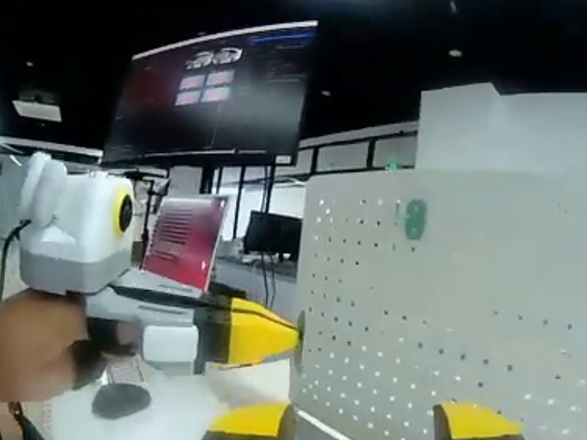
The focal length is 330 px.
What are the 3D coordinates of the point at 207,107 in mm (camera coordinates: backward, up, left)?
(-727, 262, 208)

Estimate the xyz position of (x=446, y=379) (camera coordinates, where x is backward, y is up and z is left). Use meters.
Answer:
(-0.289, -0.167, -0.155)

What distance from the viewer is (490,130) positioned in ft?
8.182

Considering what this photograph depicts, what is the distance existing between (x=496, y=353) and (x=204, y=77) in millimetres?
802

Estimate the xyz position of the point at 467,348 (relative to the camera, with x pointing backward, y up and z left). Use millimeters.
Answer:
(-278, -128, -169)

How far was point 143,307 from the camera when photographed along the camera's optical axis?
168 mm

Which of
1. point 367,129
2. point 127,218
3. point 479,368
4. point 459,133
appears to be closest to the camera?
point 127,218

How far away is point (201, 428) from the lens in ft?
1.290

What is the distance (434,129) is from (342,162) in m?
1.880

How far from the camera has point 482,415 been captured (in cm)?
7.7

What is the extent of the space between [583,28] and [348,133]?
345.5 cm

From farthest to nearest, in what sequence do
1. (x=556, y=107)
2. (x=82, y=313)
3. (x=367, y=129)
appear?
(x=367, y=129), (x=556, y=107), (x=82, y=313)

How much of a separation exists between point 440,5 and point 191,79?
2.065 meters

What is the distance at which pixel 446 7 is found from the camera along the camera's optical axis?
1.847 m

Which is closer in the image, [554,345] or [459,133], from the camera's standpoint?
[554,345]

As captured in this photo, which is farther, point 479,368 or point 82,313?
point 479,368

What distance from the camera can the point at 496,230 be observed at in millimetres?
272

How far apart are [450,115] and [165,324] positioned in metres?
3.244

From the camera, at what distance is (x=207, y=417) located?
425 mm

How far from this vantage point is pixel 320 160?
4961 millimetres

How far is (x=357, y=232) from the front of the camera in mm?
408

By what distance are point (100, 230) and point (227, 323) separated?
0.289ft

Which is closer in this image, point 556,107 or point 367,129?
point 556,107
